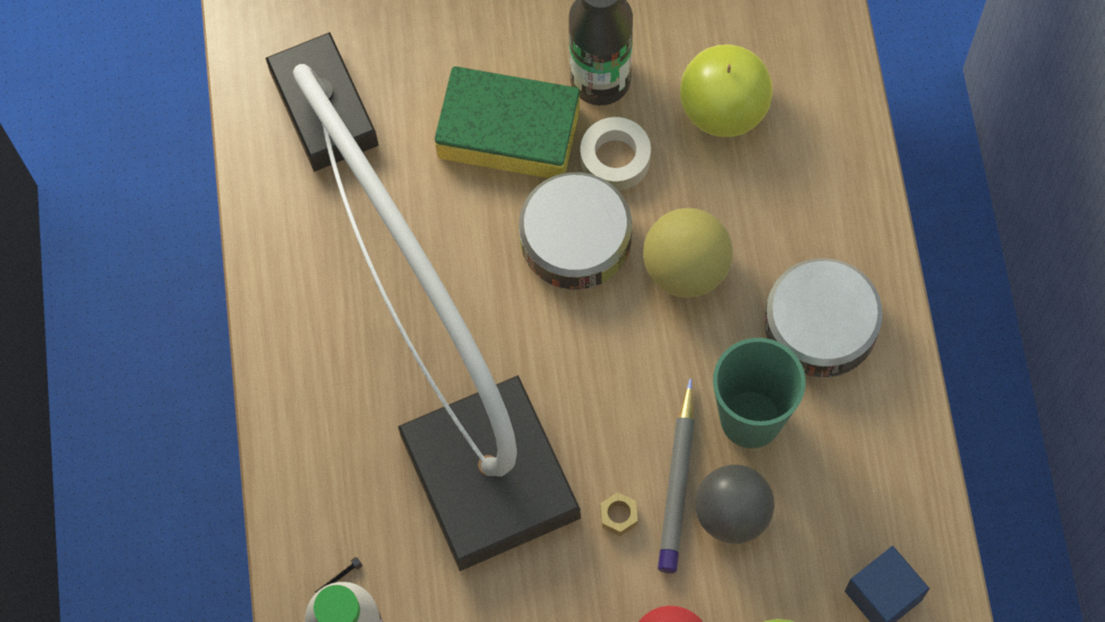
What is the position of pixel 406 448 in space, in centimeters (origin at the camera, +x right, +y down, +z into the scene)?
(-10.6, 10.0, 160.3)

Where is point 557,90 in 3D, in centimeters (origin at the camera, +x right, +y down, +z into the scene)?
(0.4, -16.9, 168.6)

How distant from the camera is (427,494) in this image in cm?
158.4

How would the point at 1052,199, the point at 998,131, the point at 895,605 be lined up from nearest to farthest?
1. the point at 895,605
2. the point at 1052,199
3. the point at 998,131

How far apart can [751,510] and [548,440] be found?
15.7 centimetres

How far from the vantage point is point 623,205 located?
165.0 centimetres

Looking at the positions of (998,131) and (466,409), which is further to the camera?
(998,131)

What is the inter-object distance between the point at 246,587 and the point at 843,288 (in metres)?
0.86

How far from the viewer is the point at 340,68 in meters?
1.70

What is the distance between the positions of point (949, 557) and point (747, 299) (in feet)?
0.80

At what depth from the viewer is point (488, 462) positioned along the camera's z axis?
5.155 ft

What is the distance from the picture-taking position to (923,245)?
7.707 feet

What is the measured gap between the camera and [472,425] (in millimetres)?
1597

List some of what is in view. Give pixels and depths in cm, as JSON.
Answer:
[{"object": "block", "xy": [886, 588], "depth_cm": 154.0}]

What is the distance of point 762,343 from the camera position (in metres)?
1.56

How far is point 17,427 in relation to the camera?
2.14 m

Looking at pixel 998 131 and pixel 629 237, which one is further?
pixel 998 131

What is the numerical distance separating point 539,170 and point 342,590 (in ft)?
1.27
